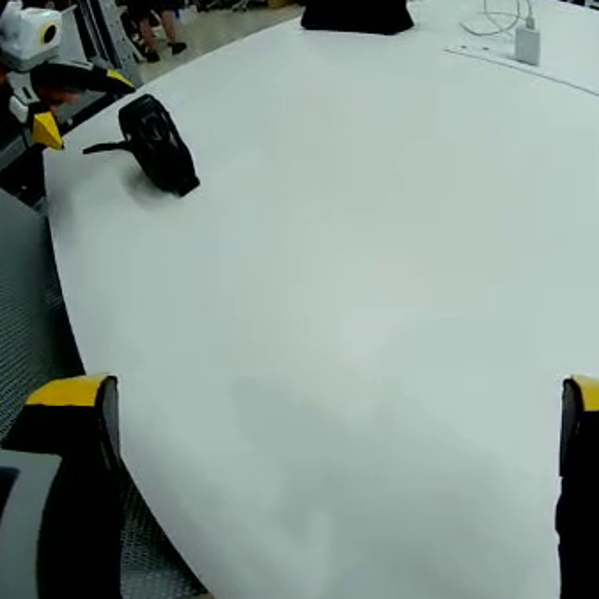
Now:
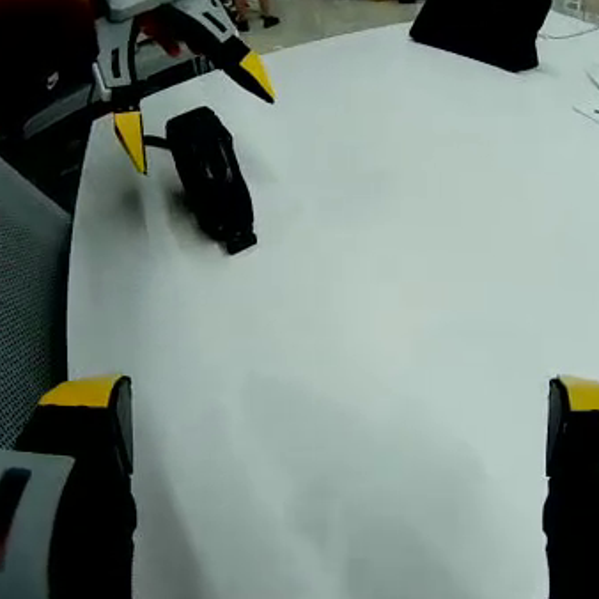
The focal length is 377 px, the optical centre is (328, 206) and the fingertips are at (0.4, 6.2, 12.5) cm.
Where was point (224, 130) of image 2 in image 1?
[163, 109]
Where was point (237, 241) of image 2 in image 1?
[185, 186]
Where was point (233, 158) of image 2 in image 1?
[174, 127]
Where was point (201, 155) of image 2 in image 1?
[149, 123]
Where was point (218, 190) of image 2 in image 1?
[167, 152]
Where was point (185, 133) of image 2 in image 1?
[134, 114]
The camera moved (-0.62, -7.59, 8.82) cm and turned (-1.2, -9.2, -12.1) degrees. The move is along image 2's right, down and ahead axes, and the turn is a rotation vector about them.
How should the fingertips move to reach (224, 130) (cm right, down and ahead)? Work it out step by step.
Same point in image 1: (163, 109)
Lens distortion: too large to triangulate
Estimated depth: about 27.5 cm
Right of the camera: about -8.0 cm
Down from the camera: about -5.8 cm
Offset = (right, down, depth) - fingertips = (-8.0, -5.8, 27.5) - (0.4, 6.2, 12.5) = (-8.4, -12.0, 15.0) cm
If I closed now, would that point be between the fingertips? no
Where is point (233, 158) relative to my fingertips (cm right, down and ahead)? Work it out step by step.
Same point in image 1: (174, 127)
Lens distortion: too large to triangulate
Estimated depth: about 27.2 cm
Right of the camera: about -7.1 cm
Down from the camera: about -3.6 cm
Offset = (right, down, depth) - fingertips = (-7.1, -3.6, 27.2) - (0.4, 6.2, 12.5) = (-7.5, -9.8, 14.7) cm
If I closed now, would that point be between the fingertips? no
